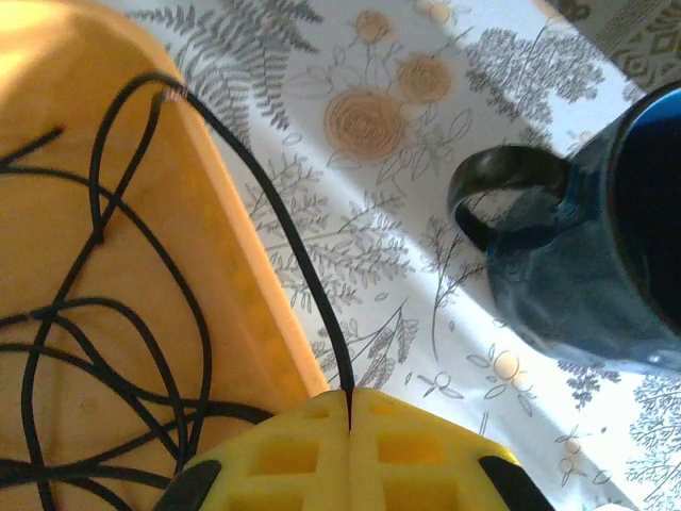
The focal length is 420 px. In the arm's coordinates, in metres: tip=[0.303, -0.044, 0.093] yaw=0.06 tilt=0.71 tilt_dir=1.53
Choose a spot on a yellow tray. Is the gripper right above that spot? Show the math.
Yellow tray: pixel (69, 53)
Going straight down, the gripper lands at: (330, 393)
Offset right in the image: about -0.094 m
Offset up in the image: about 0.117 m
Image right, in the arm's axes = (cos(yaw), sin(yaw)) = (cos(0.06), sin(0.06)) = (0.998, 0.060)
Image up, in the arm's axes = (-sin(yaw), cos(yaw)) = (-0.060, 0.998)
Move = offset right * image right + offset up * image up = -0.094 * (0.998, 0.060) + 0.117 * (-0.060, 0.998) = (-0.101, 0.111) m
Goal = tip + move = (0.303, -0.044) + (-0.101, 0.111) = (0.202, 0.067) m
Length of the move = sqrt((-0.101)^2 + 0.111^2) = 0.150 m
Lined up (within 0.02 m)? 0.150 >= 0.02, so no
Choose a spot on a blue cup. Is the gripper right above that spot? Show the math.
Blue cup: pixel (582, 252)
Going straight down, the gripper lands at: (330, 393)
Offset right in the image: about 0.070 m
Offset up in the image: about 0.041 m
Image right, in the arm's axes = (cos(yaw), sin(yaw)) = (cos(0.06), sin(0.06)) = (0.998, 0.060)
Image up, in the arm's axes = (-sin(yaw), cos(yaw)) = (-0.060, 0.998)
Move = offset right * image right + offset up * image up = 0.070 * (0.998, 0.060) + 0.041 * (-0.060, 0.998) = (0.067, 0.045) m
Goal = tip + move = (0.303, -0.044) + (0.067, 0.045) = (0.370, 0.001) m
Length of the move = sqrt(0.067^2 + 0.045^2) = 0.081 m
Lined up (within 0.02 m)? 0.081 >= 0.02, so no
